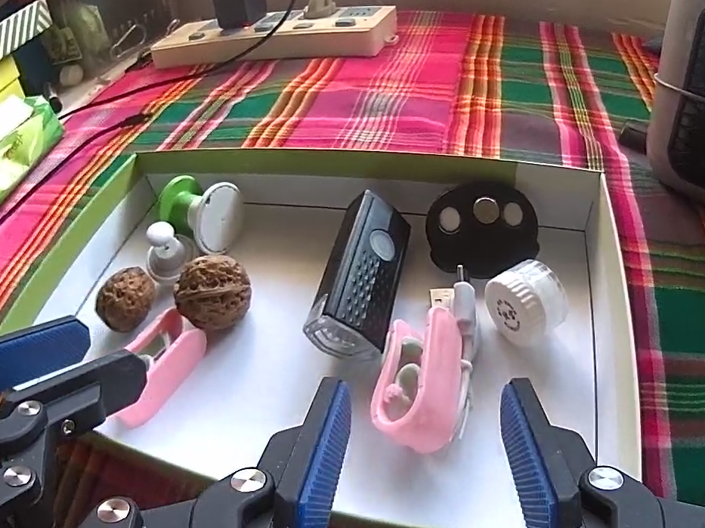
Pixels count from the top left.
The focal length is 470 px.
I need the actual distance from the black ribbed bike light at <361, 285> to the small white round jar at <527, 301>, not the on-screen one. Use inches. No need to be exact. -> 2in or so.
i need the depth for the black ribbed bike light at <361, 285>
Use inches. No need to be exact. -> Approximately 6in.
Estimate the small white round jar at <527, 301>'s real width, not how big it looks in the image. Use inches. No need to be exact. -> 1in
Depth of the small white round jar at <527, 301> from the viewer, in inches? No need to be exact. -> About 6in from the camera.
